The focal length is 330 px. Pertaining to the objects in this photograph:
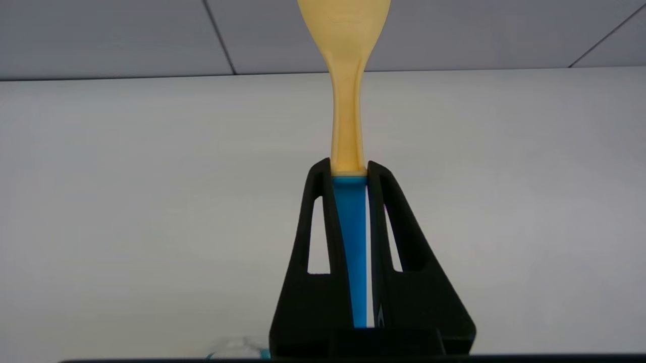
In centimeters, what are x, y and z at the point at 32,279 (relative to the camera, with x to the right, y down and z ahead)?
(-29.2, 9.3, 31.9)

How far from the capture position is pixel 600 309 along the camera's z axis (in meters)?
0.320

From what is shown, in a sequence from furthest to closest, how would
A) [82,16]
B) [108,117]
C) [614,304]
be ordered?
[108,117], [614,304], [82,16]

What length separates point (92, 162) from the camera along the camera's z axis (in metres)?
0.354

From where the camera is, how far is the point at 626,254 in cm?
33.6

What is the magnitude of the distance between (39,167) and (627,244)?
634 millimetres

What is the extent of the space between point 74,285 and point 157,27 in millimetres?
265

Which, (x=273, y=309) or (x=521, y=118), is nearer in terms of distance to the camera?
(x=273, y=309)

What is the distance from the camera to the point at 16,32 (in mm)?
308

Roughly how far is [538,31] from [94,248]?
0.504m

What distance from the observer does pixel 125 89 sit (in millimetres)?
380

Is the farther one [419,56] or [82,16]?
[419,56]

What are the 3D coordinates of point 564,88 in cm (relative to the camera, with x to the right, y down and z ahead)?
(28.7, -11.8, 39.1)

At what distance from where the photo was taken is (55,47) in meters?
0.327

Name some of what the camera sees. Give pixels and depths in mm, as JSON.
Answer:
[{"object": "spoon", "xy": [347, 101], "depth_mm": 126}]

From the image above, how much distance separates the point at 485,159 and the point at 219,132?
0.982 feet

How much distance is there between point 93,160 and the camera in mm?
355

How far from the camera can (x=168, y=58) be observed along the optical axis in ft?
1.147
